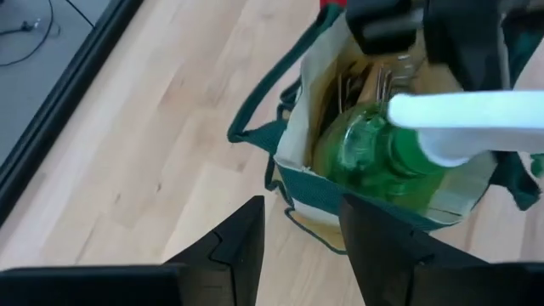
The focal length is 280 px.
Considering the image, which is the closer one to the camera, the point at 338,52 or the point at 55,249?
the point at 338,52

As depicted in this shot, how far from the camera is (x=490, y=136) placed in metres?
0.102

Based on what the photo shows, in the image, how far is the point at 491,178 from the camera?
0.151 m

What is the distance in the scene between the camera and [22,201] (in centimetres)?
33.4

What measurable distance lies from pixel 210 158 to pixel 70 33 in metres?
1.862

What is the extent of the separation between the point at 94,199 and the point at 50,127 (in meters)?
0.119

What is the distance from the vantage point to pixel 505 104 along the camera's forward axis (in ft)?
0.304

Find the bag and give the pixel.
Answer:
[357,81]

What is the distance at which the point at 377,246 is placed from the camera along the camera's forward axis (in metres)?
0.074

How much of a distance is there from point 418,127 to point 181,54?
0.351m

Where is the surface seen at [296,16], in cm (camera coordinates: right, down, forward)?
(3.0, -19.0, 37.4)

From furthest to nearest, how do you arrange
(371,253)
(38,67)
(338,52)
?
(38,67)
(338,52)
(371,253)

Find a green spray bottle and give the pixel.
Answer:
(365,153)

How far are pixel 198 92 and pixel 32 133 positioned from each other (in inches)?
8.54

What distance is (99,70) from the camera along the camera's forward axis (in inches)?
15.13

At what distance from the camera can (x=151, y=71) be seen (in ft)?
1.227

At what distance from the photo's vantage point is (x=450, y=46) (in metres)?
0.143

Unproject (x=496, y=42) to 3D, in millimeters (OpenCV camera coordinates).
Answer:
(104, -53, 127)

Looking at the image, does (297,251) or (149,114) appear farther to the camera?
(149,114)
